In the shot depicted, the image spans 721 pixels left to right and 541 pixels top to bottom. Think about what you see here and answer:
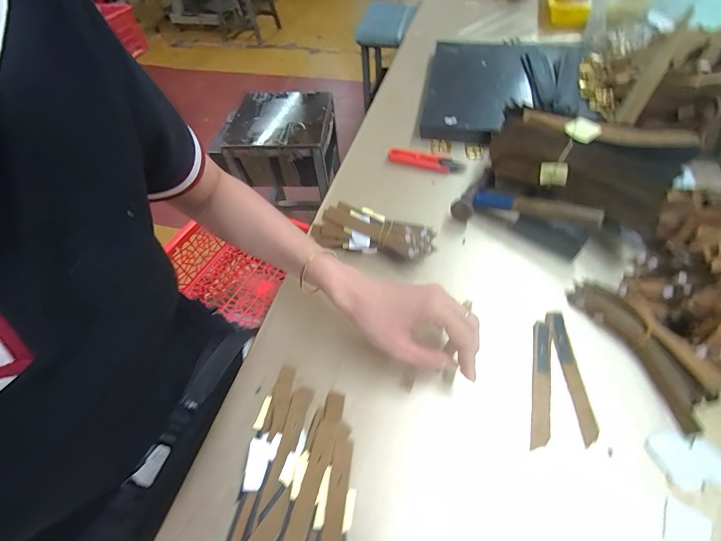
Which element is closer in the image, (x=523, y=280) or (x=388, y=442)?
(x=388, y=442)

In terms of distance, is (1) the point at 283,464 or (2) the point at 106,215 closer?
(2) the point at 106,215

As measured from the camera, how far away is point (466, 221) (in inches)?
17.31

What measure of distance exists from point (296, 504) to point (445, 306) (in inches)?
7.89

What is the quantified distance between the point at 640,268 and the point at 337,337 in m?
0.346

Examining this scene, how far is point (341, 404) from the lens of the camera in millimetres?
320

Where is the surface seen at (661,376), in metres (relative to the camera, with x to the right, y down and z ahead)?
(0.272, 0.096, 0.303)

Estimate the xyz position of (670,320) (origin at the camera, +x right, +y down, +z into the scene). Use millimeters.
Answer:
(305, 49, 329)

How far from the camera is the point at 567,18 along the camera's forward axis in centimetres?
70.6

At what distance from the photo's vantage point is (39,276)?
17.3cm

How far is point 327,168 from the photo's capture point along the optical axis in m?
1.026

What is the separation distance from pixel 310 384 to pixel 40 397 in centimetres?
20.3

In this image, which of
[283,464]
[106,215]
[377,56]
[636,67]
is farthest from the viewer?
[377,56]

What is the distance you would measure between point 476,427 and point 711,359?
0.215m

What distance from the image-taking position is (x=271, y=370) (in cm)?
34.8

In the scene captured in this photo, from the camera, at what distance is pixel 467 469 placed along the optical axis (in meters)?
0.294

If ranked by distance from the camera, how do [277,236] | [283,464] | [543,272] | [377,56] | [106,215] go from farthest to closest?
[377,56] > [543,272] > [277,236] > [283,464] > [106,215]

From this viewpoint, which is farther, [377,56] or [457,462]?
[377,56]

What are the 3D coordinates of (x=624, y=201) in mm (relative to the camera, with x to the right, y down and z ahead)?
(290, -76, 368)

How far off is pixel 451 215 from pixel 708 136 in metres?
0.351

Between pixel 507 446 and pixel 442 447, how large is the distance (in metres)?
0.057

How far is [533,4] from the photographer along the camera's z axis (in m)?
0.842

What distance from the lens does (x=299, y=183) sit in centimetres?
104.7
